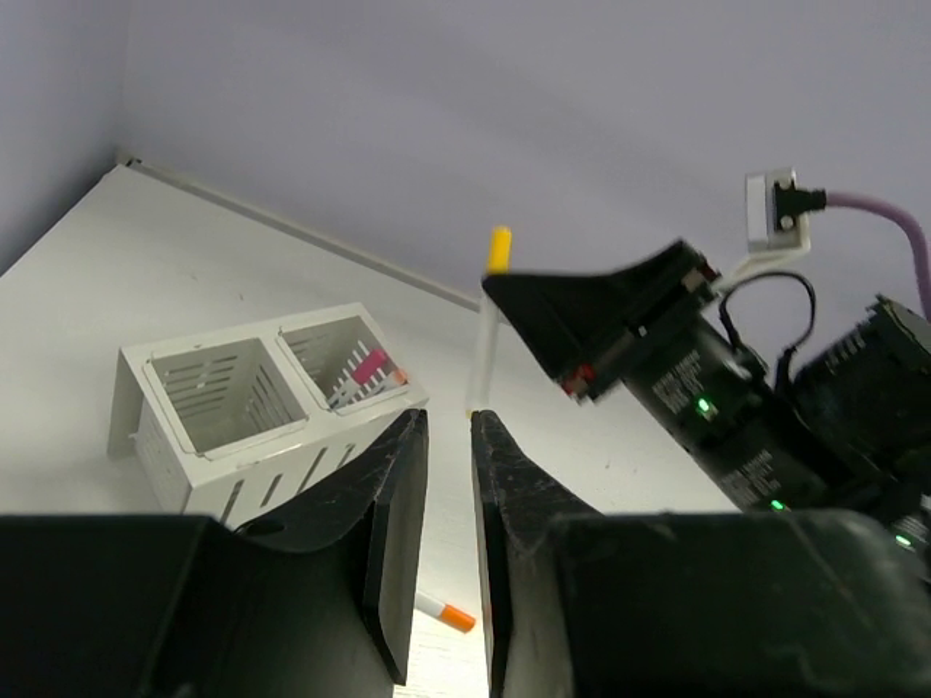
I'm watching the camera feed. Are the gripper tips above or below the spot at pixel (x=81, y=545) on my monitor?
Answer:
above
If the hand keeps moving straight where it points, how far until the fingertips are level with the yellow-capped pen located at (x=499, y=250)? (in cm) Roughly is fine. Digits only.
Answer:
19
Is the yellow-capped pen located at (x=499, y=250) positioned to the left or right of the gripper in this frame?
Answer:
right
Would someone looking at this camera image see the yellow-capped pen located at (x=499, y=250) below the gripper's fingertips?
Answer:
no
